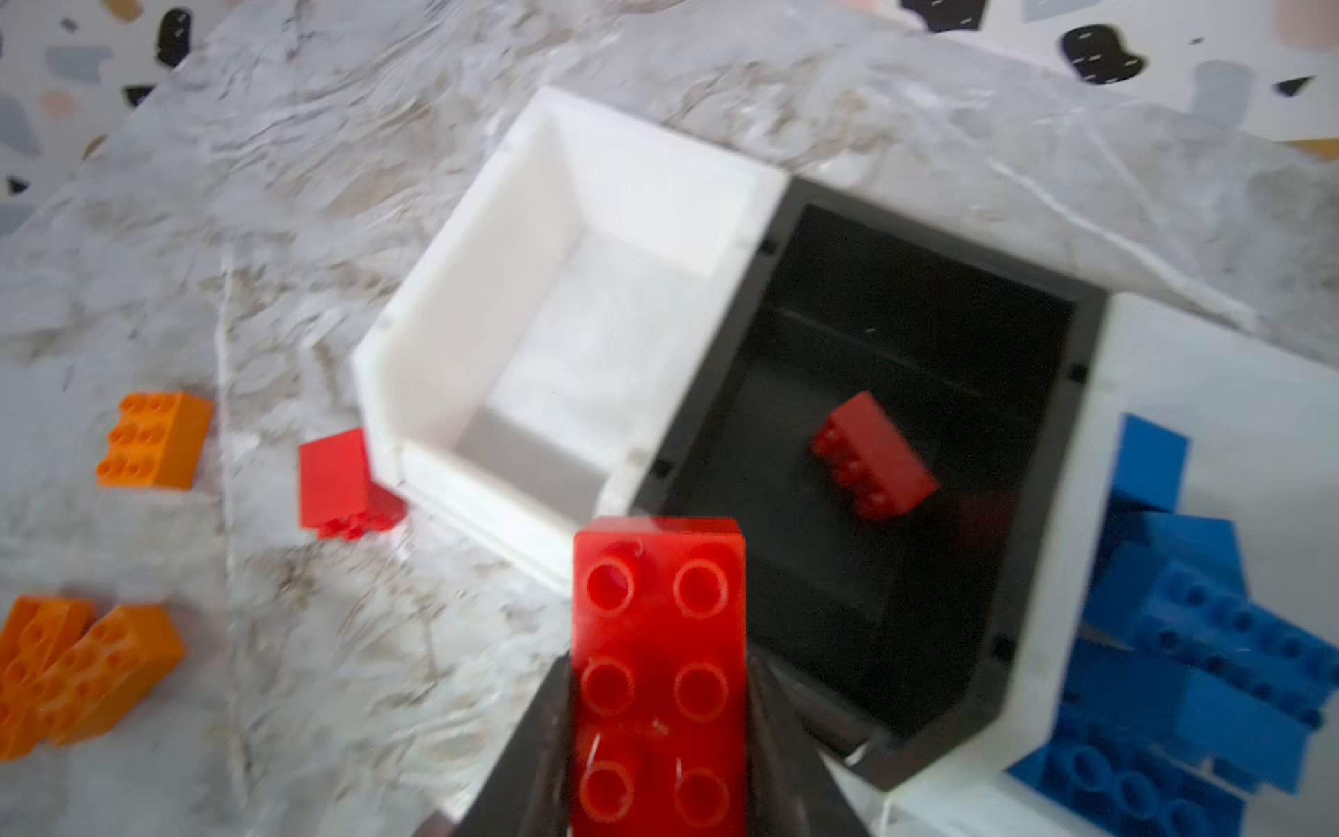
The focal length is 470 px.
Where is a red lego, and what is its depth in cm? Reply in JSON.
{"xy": [657, 570], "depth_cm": 8.5}
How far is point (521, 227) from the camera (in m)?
0.22
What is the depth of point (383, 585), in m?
0.23
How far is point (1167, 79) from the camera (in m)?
0.29
